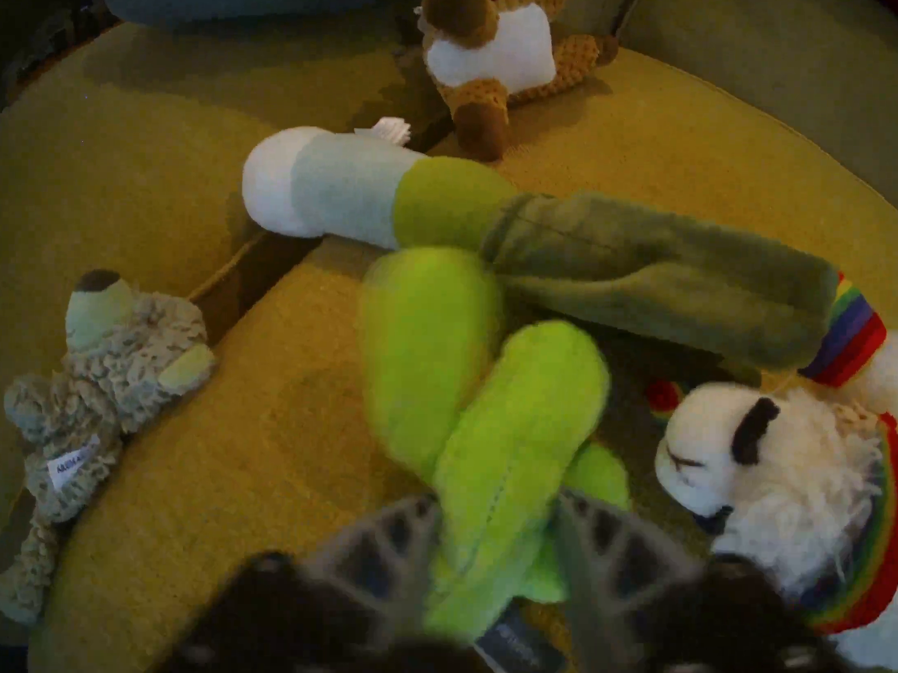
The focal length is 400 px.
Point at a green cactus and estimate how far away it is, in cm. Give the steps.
Position in the image: (493, 413)
Opposite edges: (446, 247), (545, 601)
Span in the image = √((545 - 446)² + (601 - 247)²) = 368 px
Physical span ≈ 10.1 cm
Depth = focal length · physical span / span in the image = 400 · 10.1 / 368 = 11.0 cm
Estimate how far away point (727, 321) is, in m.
0.099
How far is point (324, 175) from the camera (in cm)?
15.8
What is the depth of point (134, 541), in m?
0.115
